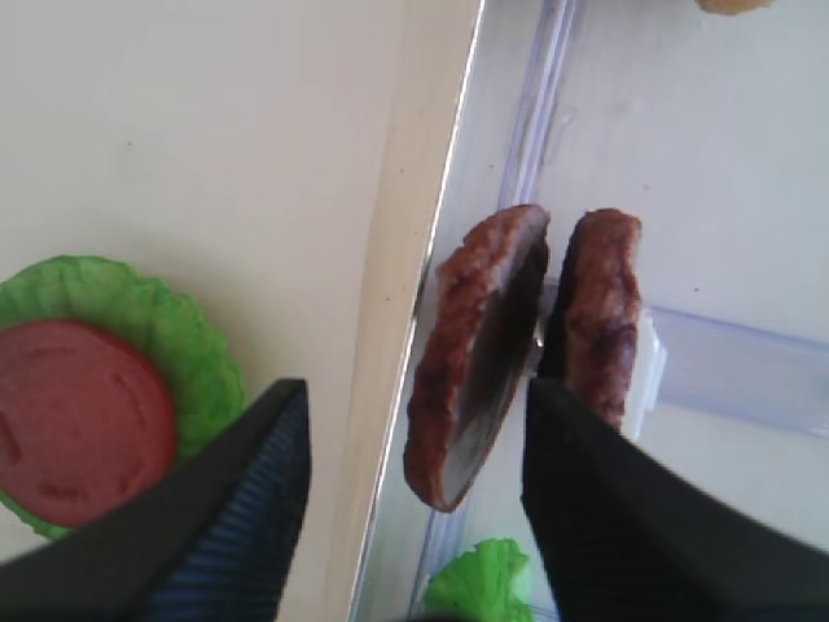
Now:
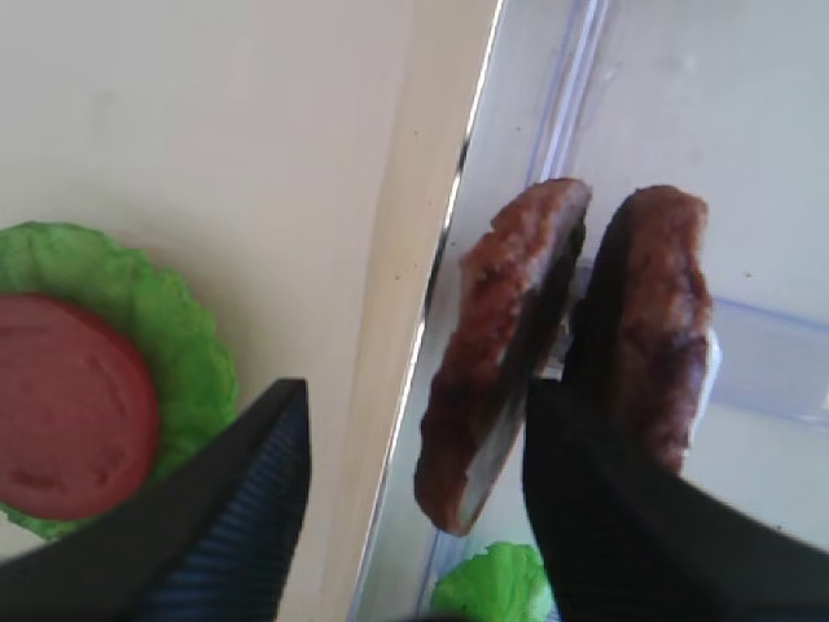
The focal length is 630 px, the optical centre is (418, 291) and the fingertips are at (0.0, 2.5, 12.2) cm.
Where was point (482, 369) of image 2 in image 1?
[455, 356]
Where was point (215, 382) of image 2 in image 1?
[226, 396]
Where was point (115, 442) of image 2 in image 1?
[136, 453]
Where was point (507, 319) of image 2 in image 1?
[474, 314]
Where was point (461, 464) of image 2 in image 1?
[441, 438]
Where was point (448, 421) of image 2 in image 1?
[429, 402]
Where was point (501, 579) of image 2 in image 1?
[489, 573]
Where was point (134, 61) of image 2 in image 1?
[153, 113]
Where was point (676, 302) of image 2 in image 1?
[610, 297]
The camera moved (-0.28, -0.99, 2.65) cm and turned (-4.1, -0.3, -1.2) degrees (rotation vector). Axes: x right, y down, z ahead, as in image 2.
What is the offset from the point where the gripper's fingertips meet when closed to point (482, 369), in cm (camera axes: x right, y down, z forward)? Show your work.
In image 1: (455, 356)
Lens distortion: small
Without the rotation = (455, 356) rotated by (4.1, 0.3, 1.2) degrees = (457, 312)
Shift in y = 312 - 369 = -57 px
Pixels from centre = 312 - 291 = 21 px
Depth = (focal length * move down - pixels from centre * move ahead) / shift = (630 * (-0.99) - 21 * 2.65) / (-57) = (-623.7 - 55.65) / (-57) = -679.35 / (-57) = 11.9 cm
Right of the camera = (x - centre x) * depth / focal length = (482 - 418) * 11.9 / 630 = 1.2 cm
Down from the camera = (y - centre y) * depth / focal length = (369 - 291) * 11.9 / 630 = 1.5 cm
From the fingertips = (right, down, depth) - fingertips = (1.2, 1.5, 11.9) - (0.0, 2.5, 12.2) = (1.2, -1.0, -0.3) cm
Would the fingertips close on that exact spot? maybe
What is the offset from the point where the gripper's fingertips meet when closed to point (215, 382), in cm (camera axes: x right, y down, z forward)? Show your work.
In image 1: (226, 396)
Lens distortion: small
Without the rotation = (226, 396) rotated by (4.1, 0.3, 1.2) degrees = (230, 346)
Shift in y = 346 - 382 = -36 px
Pixels from centre = 346 - 291 = 55 px
Depth = (focal length * move down - pixels from centre * move ahead) / shift = (630 * (-0.99) - 55 * 2.65) / (-36) = (-623.7 - 145.75) / (-36) = -769.45 / (-36) = 21.4 cm
Right of the camera = (x - centre x) * depth / focal length = (215 - 418) * 21.4 / 630 = -6.9 cm
Down from the camera = (y - centre y) * depth / focal length = (382 - 291) * 21.4 / 630 = 3.1 cm
From the fingertips = (right, down, depth) - fingertips = (-6.9, 3.1, 21.4) - (0.0, 2.5, 12.2) = (-6.9, 0.6, 9.2) cm
Would the fingertips close on that exact spot? no
